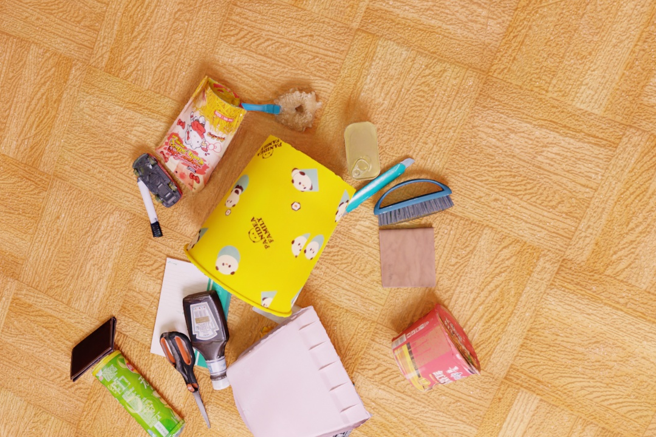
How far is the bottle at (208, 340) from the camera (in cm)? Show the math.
Opposite edges: (198, 292), (221, 389)
True size across the line of sight ≈ 20.0 cm
Size in the image = √((221 − 198)² + (389 − 292)²) = 100 px
Focal length ≈ 560 px
Depth = focal length × true size ÷ size in the image = 560 × 20.0 ÷ 100 = 112.0 cm
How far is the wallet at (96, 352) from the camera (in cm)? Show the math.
Opposite edges: (114, 317), (72, 381)
True size across the line of sight ≈ 16.1 cm
Size in the image = √((114 − 72)² + (381 − 317)²) = 77 px
Depth = focal length × true size ÷ size in the image = 560 × 16.1 ÷ 77 = 117.1 cm
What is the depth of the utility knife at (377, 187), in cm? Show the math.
Opposite edges: (345, 209), (412, 159)
True size across the line of sight ≈ 15.8 cm
Size in the image = √((412 − 345)² + (209 − 159)²) = 84 px
Depth = focal length × true size ÷ size in the image = 560 × 15.8 ÷ 84 = 105.3 cm
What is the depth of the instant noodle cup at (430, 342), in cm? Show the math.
Opposite edges: (435, 304), (471, 375)
True size across the line of sight ≈ 14.2 cm
Size in the image = √((471 − 435)² + (375 − 304)²) = 80 px
Depth = focal length × true size ÷ size in the image = 560 × 14.2 ÷ 80 = 99.4 cm
